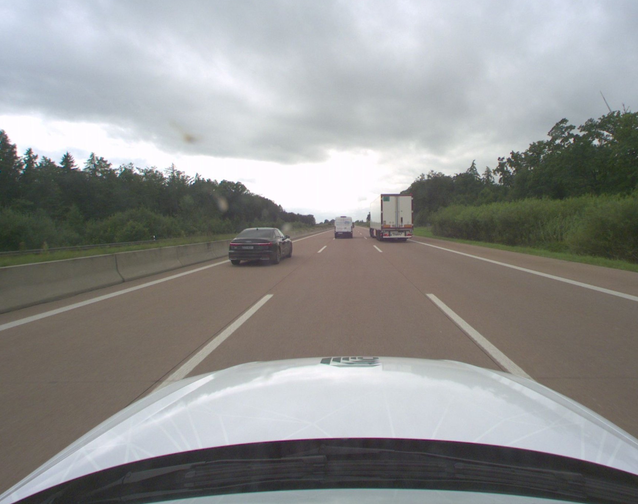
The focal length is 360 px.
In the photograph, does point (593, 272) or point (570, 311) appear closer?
point (570, 311)

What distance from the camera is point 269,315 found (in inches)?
248

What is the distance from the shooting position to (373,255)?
17435 mm

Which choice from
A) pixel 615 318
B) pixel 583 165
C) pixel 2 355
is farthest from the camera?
pixel 583 165

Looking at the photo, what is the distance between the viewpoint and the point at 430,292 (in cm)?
782

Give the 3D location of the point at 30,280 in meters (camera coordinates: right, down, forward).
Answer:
(-5.86, 0.54, 7.81)

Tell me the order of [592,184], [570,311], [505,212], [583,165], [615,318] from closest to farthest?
[615,318], [570,311], [505,212], [583,165], [592,184]

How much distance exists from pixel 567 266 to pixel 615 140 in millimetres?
47420

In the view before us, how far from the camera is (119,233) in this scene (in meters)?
70.1

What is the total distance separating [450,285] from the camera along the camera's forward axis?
8.57 metres

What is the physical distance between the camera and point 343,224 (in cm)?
3702

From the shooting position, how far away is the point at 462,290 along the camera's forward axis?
7.94 meters

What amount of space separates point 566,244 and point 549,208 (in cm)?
386

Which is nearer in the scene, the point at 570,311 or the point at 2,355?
the point at 2,355

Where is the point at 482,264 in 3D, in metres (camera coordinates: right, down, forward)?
(6.06, 0.43, 12.74)

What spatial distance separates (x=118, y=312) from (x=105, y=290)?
2.91m

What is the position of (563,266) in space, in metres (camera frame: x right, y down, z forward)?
(8.26, 0.48, 11.47)

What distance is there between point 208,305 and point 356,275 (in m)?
4.74

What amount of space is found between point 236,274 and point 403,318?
6992 mm

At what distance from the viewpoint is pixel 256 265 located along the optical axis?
11.4 meters

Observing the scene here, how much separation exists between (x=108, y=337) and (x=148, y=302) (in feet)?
7.54

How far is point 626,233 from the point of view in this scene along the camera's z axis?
15092 millimetres

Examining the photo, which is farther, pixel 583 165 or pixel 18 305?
pixel 583 165
